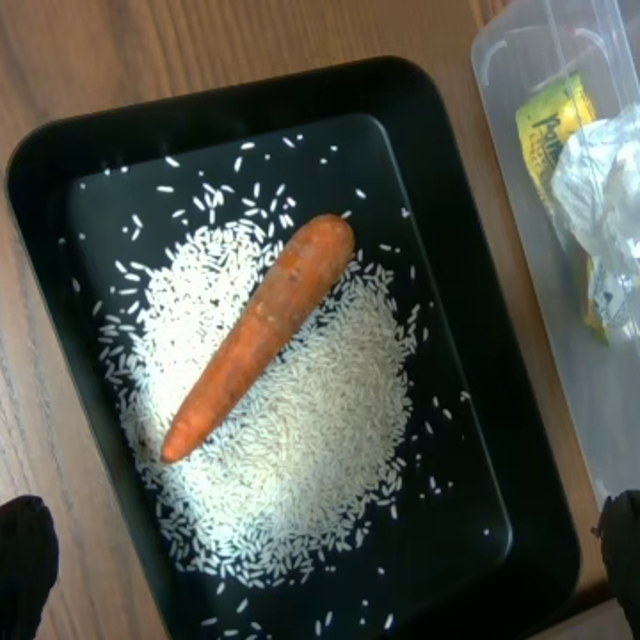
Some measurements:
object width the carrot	1 inch
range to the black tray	12 inches
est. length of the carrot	5 inches
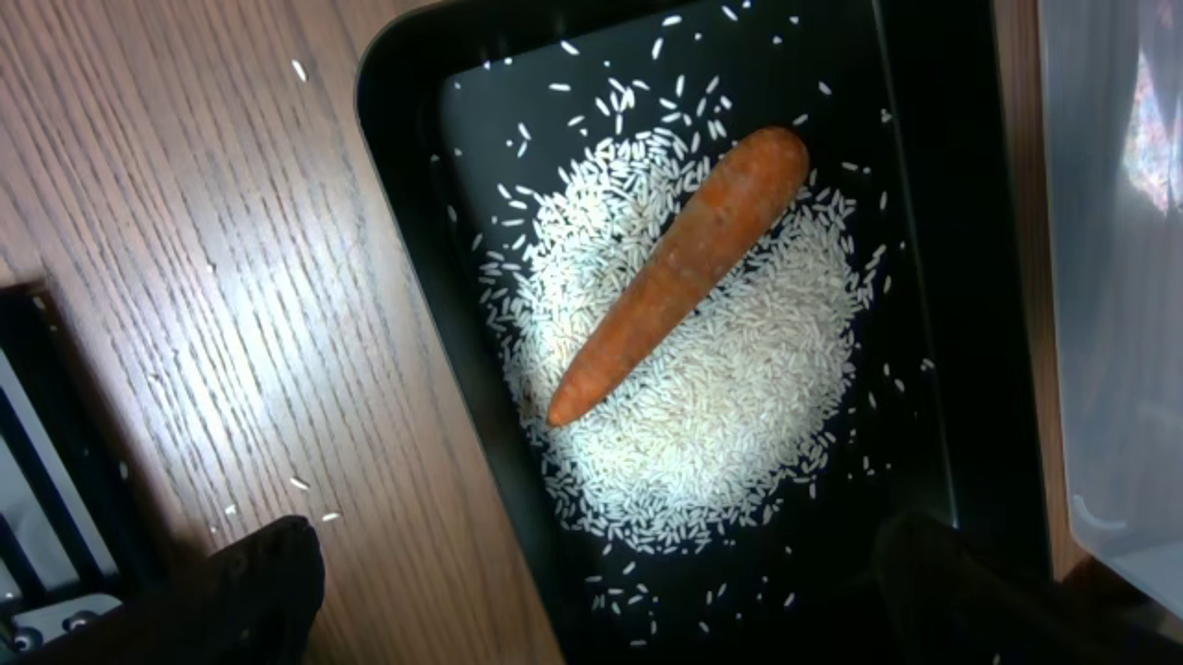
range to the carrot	8 inches
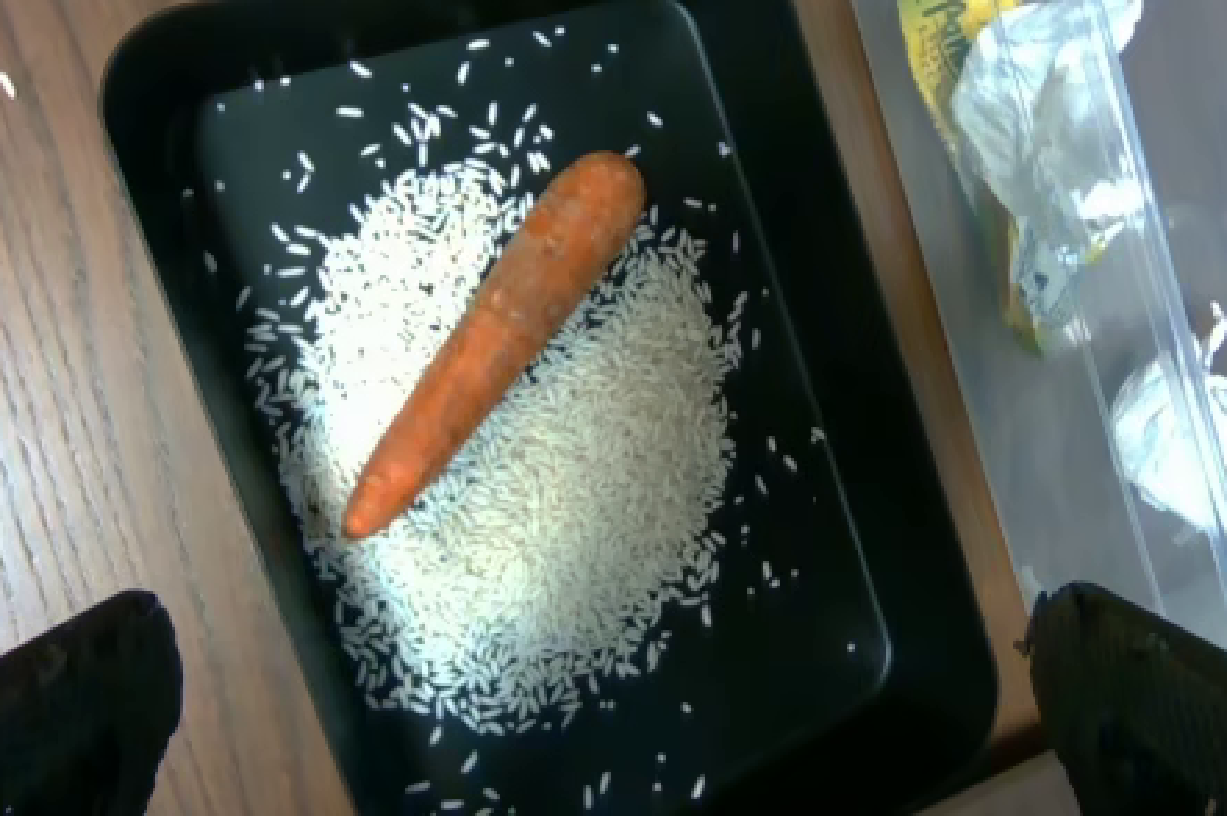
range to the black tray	12 inches
